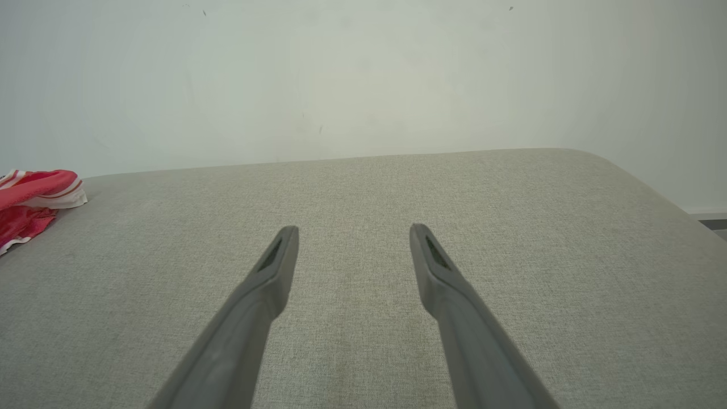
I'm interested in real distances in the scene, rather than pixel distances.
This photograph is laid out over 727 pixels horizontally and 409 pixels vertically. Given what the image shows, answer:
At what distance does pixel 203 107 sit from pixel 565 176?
0.712 meters

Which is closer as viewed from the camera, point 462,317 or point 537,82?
point 462,317

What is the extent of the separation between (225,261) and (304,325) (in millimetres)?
117

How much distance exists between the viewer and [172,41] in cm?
54.4

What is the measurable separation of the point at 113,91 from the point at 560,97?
3.218 feet

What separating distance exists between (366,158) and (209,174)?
0.264 metres

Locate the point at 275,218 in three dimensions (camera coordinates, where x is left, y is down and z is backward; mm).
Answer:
(105, -8, -327)

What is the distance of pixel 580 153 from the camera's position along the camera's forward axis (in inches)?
18.28

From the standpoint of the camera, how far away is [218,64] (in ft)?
1.853

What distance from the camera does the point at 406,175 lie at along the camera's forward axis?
39.4cm

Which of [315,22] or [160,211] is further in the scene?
[315,22]

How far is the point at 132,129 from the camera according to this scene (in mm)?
651

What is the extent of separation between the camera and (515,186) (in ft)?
1.153

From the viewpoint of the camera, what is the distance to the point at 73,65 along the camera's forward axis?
57.3 centimetres

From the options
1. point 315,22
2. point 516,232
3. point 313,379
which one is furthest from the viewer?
point 315,22

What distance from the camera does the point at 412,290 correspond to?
0.775 ft

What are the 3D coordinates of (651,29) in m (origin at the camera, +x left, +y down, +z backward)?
(-0.543, -0.372, -0.486)

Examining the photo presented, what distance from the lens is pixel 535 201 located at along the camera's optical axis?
0.321 meters

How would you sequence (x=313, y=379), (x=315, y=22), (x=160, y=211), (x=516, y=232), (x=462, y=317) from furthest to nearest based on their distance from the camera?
(x=315, y=22) → (x=160, y=211) → (x=516, y=232) → (x=313, y=379) → (x=462, y=317)

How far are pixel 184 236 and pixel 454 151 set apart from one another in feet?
1.843

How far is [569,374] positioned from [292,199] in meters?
0.322

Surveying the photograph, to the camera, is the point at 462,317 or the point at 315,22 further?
the point at 315,22

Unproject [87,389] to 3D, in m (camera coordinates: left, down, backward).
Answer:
(0.211, 0.125, -0.196)
